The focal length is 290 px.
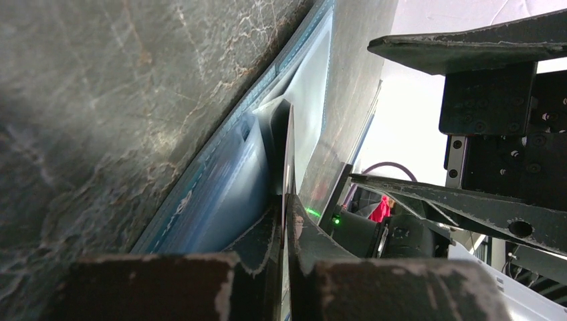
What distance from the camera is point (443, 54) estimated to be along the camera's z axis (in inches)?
6.05

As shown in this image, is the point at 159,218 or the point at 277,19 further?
the point at 277,19

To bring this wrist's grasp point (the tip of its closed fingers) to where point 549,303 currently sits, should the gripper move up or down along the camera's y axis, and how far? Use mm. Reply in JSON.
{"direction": "down", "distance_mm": 152}

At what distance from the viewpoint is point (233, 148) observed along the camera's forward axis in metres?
0.095

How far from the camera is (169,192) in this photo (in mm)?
79

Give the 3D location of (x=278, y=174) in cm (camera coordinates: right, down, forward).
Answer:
(-0.5, 0.6, 13.5)

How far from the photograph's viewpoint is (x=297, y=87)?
0.135 m

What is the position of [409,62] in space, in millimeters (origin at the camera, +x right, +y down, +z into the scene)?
(72, -58, 170)

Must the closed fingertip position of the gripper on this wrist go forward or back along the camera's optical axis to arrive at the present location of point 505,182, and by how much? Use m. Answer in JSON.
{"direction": "forward", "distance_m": 0.031}

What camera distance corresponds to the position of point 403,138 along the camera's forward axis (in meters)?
0.630

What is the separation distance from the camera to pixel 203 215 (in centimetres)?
8.7

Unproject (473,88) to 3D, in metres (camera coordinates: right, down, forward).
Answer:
(0.120, -0.047, 0.185)

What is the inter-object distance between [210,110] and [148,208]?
1.24 inches

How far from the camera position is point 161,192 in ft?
0.249

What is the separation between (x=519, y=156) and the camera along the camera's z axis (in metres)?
0.174

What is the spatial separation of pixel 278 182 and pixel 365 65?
22.8cm

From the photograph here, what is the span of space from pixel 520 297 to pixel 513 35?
1.108 feet

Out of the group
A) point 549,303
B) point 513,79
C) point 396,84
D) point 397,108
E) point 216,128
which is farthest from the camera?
point 397,108

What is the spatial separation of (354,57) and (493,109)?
11.4cm

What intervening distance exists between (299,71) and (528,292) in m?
0.414

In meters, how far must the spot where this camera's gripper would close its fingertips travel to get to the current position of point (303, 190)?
0.079

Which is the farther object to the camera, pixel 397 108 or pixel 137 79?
pixel 397 108

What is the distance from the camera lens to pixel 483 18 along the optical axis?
1.332ft

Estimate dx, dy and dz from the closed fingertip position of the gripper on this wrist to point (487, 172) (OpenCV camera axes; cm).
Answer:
(13.4, -1.1, 4.0)

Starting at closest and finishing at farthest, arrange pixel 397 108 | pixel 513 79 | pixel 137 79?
pixel 137 79, pixel 513 79, pixel 397 108

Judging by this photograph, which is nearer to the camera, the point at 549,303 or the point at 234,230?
the point at 234,230

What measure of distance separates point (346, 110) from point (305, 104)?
13.9 cm
